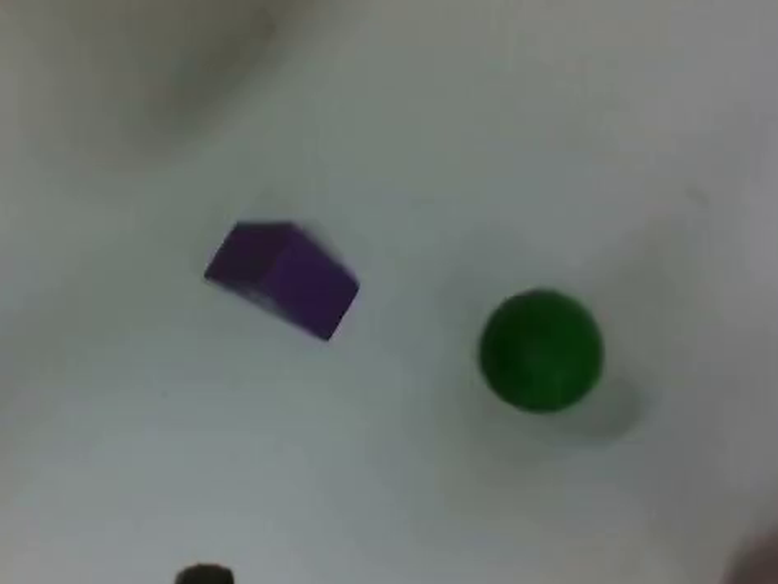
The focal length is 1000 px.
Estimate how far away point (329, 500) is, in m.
0.373
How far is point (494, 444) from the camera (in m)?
0.378
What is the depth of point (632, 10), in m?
0.433
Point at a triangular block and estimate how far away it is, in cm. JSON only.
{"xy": [280, 278], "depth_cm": 37.3}
